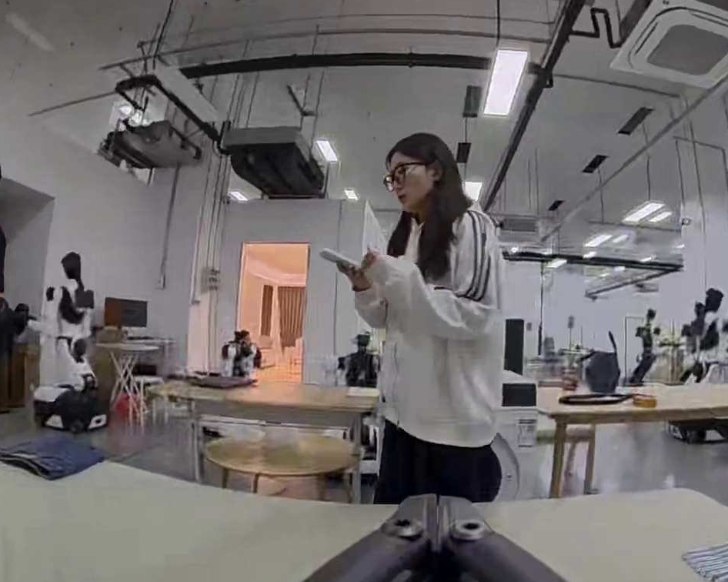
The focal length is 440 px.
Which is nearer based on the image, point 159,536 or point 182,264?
point 159,536

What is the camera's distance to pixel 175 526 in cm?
81.5

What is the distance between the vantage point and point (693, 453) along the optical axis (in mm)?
2987

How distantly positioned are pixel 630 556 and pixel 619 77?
7521mm

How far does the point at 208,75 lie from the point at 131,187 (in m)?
2.366

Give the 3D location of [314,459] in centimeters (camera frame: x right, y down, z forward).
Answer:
(-24.2, 76.3, 190.2)

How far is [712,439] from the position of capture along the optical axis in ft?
10.533

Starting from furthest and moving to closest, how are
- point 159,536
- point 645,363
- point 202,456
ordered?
point 645,363 → point 202,456 → point 159,536

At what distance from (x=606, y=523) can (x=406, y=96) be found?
26.054ft

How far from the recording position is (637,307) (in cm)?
780.8

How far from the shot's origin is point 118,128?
5450 mm

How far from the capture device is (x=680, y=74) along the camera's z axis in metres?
2.758

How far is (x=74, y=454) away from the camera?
1054 millimetres

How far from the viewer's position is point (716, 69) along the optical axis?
2522 mm

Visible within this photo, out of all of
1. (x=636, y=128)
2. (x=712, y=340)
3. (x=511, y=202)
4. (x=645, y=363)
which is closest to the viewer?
(x=712, y=340)

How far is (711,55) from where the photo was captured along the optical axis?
7.876 feet

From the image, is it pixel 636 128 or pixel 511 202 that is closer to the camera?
pixel 636 128

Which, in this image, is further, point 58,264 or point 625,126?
point 625,126

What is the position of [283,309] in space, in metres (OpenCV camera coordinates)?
(-1.325, 0.300, 7.137)

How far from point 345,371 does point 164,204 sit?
15.929ft

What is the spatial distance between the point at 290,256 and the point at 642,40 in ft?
19.232

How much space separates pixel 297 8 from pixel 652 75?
466.2 cm

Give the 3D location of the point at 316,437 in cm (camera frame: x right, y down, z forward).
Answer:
(-26.8, 77.9, 226.5)
